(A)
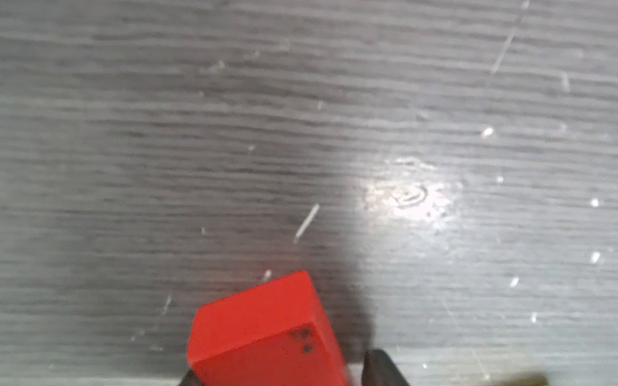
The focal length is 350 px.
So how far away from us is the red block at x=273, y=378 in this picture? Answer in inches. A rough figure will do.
About 3 in.
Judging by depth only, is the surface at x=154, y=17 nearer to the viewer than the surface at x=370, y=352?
Yes.
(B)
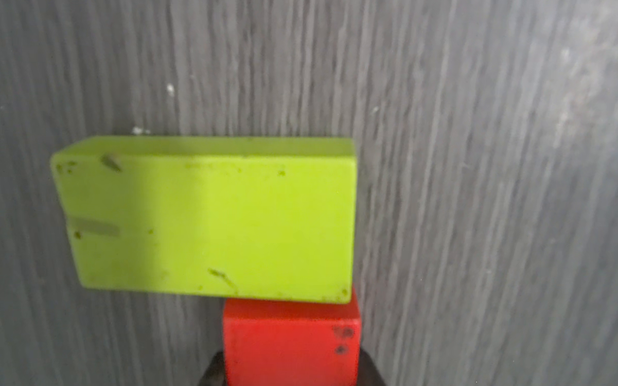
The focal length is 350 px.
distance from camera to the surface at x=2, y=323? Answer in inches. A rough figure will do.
About 4 in.
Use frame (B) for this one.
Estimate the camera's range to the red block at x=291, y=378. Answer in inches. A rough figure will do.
About 3 in.
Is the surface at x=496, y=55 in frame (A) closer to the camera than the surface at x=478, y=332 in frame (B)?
Yes.
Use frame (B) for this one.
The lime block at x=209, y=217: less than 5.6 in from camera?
Yes.
